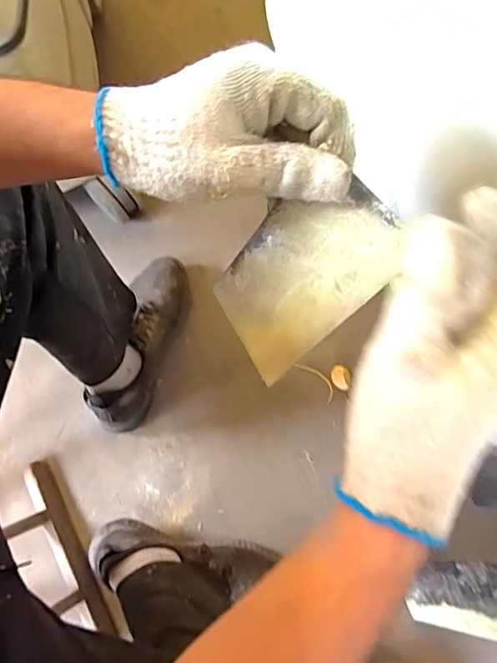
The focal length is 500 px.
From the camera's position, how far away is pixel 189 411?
30.65 inches

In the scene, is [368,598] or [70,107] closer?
[368,598]

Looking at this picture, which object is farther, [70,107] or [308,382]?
[308,382]

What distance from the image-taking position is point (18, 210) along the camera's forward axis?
395 millimetres

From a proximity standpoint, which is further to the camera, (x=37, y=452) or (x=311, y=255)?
(x=37, y=452)

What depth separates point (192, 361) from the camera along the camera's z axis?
31.23 inches

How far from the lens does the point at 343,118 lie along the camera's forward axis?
0.240 m

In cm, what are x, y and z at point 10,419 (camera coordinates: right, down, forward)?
(-37.4, 13.8, 78.8)

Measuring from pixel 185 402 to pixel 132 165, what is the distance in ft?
1.855

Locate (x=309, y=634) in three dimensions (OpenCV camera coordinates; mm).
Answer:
(27, 131, 218)

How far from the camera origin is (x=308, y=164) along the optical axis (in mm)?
242

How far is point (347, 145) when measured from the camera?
247 mm

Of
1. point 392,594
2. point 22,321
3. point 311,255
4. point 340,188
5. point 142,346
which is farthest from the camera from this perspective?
point 142,346

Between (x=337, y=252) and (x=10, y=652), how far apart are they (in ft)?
1.176

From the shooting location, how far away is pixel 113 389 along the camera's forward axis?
68.7 centimetres

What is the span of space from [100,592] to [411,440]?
0.627m

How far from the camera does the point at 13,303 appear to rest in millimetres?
431

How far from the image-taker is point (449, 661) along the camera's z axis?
2.201ft

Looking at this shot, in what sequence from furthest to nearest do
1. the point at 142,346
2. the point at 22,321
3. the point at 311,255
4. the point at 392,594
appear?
the point at 142,346
the point at 22,321
the point at 311,255
the point at 392,594

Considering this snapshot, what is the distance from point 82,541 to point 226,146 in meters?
0.648

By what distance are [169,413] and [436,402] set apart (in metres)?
0.622

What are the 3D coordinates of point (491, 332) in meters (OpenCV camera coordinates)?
(0.100, 0.001, 0.207)

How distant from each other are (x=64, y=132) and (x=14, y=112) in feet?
0.087
